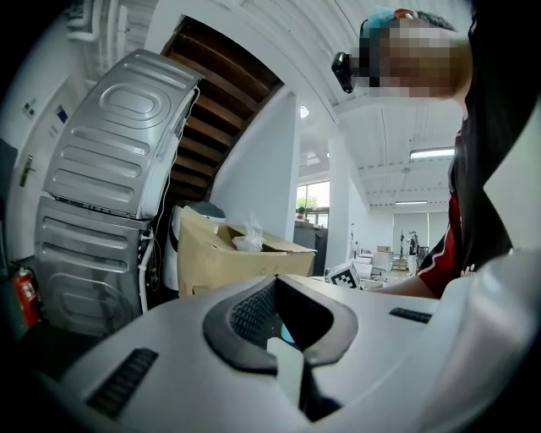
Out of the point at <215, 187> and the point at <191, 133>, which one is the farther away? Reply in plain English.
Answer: The point at <215, 187>, by depth.
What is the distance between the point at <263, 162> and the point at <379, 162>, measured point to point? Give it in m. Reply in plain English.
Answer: That's roughly 2.99 m.
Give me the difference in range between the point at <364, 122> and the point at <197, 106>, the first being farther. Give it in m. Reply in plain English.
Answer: Around 0.46 m, I think.
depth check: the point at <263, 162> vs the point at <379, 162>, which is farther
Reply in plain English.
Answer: My answer is the point at <379, 162>.
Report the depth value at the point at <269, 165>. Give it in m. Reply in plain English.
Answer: Depth: 1.18 m.
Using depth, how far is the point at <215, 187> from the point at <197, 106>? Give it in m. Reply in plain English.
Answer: Just about 1.39 m.
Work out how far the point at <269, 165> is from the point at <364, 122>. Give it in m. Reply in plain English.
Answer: Somewhere around 1.84 m.
